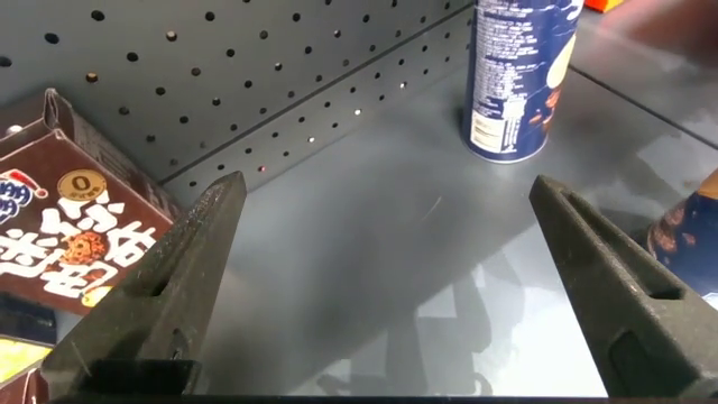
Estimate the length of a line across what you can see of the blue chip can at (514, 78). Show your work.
True span ≈ 5.5 cm
Endpoints: (469, 74), (560, 83)
Span in pixels = sqrt((560 - 469)^2 + (83 - 74)^2) = 91 px
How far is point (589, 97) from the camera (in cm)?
31.5
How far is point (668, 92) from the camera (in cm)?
30.4
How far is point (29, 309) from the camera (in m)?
0.25
